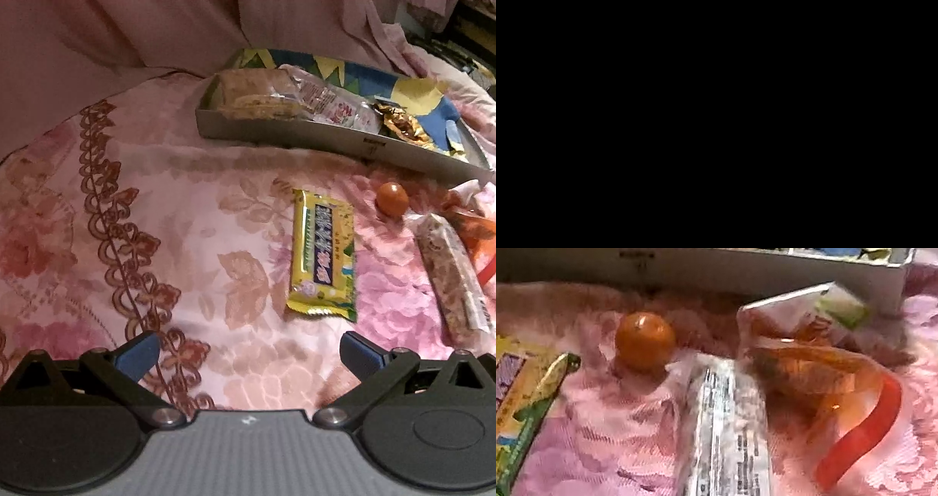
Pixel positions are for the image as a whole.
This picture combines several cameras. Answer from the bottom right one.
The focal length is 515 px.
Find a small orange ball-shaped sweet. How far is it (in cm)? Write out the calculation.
Location: (645, 341)
Opposite edges: (615, 342), (676, 342)
Size in pixels = 676 - 615 = 61 px
Physical size ≈ 3.4 cm
Depth = focal length · physical size / size in pixels = 515 · 3.4 / 61 = 28.7 cm
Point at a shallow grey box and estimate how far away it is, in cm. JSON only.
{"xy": [657, 269], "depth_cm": 31.2}
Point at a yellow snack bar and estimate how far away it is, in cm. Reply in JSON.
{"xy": [496, 417], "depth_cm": 25.3}
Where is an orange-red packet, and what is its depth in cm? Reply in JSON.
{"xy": [829, 389], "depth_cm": 24.6}
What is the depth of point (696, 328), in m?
0.317
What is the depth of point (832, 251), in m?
0.353
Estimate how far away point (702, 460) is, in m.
0.218
